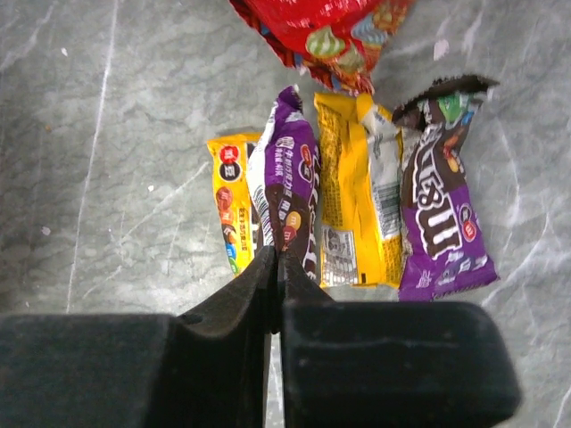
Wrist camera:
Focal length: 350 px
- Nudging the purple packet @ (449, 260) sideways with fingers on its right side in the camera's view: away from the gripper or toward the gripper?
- toward the gripper
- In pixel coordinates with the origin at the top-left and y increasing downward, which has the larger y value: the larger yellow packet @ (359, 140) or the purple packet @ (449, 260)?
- the purple packet
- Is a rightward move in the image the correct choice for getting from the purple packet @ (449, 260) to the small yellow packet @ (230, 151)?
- no
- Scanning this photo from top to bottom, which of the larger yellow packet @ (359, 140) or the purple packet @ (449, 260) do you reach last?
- the purple packet
